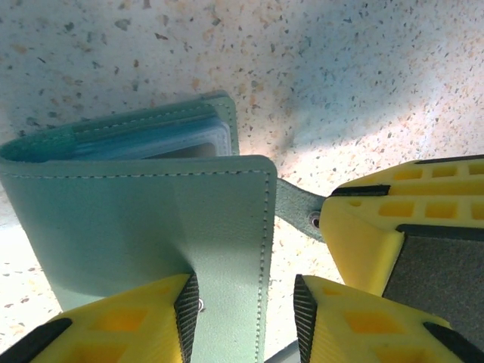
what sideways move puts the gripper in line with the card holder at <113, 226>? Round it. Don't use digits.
Four centimetres left

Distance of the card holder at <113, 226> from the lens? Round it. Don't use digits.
Eight centimetres

